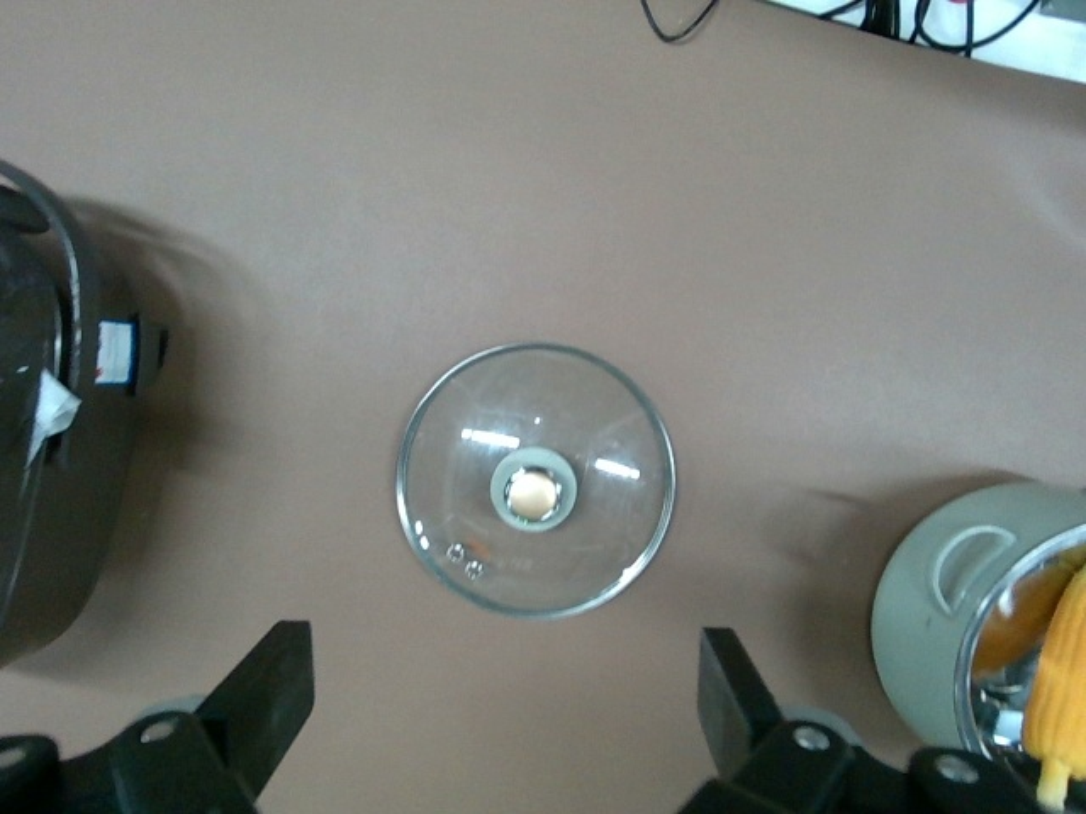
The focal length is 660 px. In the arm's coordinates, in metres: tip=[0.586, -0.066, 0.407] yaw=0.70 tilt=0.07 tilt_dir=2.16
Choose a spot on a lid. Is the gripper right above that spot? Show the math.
Lid: pixel (537, 480)
Spot straight below the gripper: (533, 482)
Offset right in the image ≈ 0.003 m
Offset up in the image ≈ 0.000 m
Image right, in the arm's axes = (cos(yaw), sin(yaw)) = (cos(0.70), sin(0.70)) = (0.765, 0.644)
Image up, in the arm's axes = (-sin(yaw), cos(yaw)) = (-0.644, 0.765)
Move = offset right × image right + offset up × image up = 0.003 × (0.765, 0.644) + 0.000 × (-0.644, 0.765) = (0.002, 0.002) m
Goal = tip + move = (0.586, -0.066) + (0.002, 0.002) = (0.588, -0.064) m
Distance to move = √(0.002² + 0.002²) = 0.003 m
Lined up (within 0.02 m)? 0.003 < 0.02, so yes
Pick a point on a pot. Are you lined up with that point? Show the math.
Pot: pixel (951, 594)
Spot straight below the gripper: (533, 482)
Offset right in the image ≈ 0.301 m
Offset up in the image ≈ -0.082 m
Image right, in the arm's axes = (cos(yaw), sin(yaw)) = (cos(0.70), sin(0.70)) = (0.765, 0.644)
Image up, in the arm's axes = (-sin(yaw), cos(yaw)) = (-0.644, 0.765)
Move = offset right × image right + offset up × image up = 0.301 × (0.765, 0.644) + (-0.082) × (-0.644, 0.765) = (0.283, 0.131) m
Goal = tip + move = (0.586, -0.066) + (0.283, 0.131) = (0.869, 0.065) m
Distance to move = √(0.283² + 0.131²) = 0.312 m
Lined up (within 0.02 m)? 0.312 ≥ 0.02, so no
